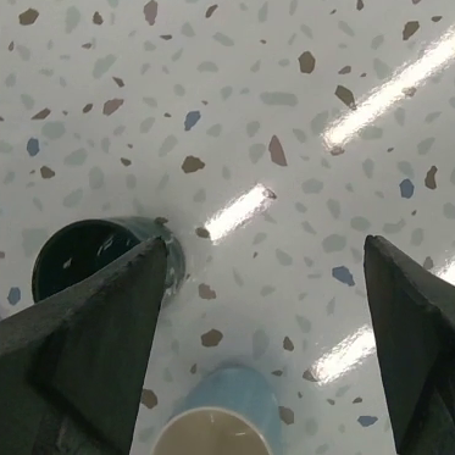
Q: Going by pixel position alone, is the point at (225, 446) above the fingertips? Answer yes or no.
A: No.
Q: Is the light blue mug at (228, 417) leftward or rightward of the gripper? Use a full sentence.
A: In this image, the light blue mug at (228, 417) sits on the gripper's left.
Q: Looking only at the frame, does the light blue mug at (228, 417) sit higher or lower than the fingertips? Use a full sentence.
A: In the frame, the light blue mug at (228, 417) appears lower than the fingertips.
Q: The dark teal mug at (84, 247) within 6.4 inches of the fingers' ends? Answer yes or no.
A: No.
